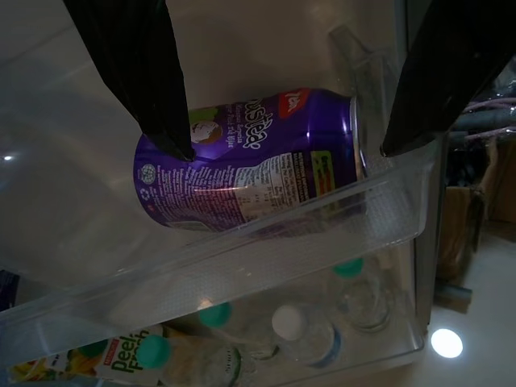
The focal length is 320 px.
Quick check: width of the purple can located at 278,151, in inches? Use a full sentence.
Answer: Edge to edge, the purple can located at 278,151 spans 2.0in.
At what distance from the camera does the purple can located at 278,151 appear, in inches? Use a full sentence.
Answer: The distance between the lens and the purple can located at 278,151 is 4.7in.
